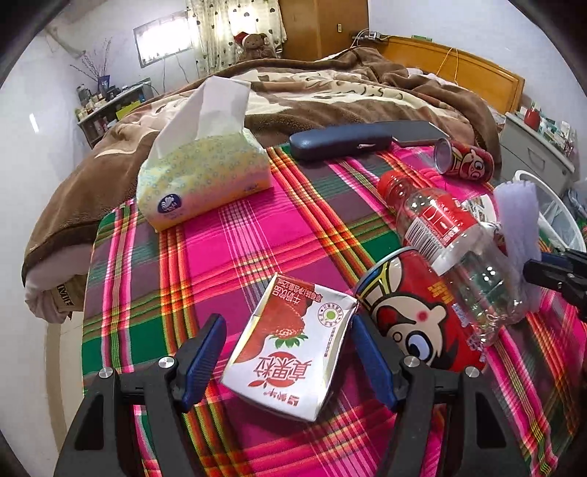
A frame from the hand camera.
<question>what depth is the spot at (x=388, y=265) at
Report lengths in inches. Number only.</question>
<answer>4.4</answer>
<question>In this picture, how far from the camera is the spot at (x=315, y=154), in inches? Number only.</question>
<answer>9.8</answer>
<question>I want the one farther from the camera, the spot at (x=457, y=362) or the spot at (x=413, y=186).</question>
<answer>spot at (x=413, y=186)</answer>
<question>How much distance separates the camera from the spot at (x=371, y=298), in inches? Number only.</question>
<answer>4.5</answer>
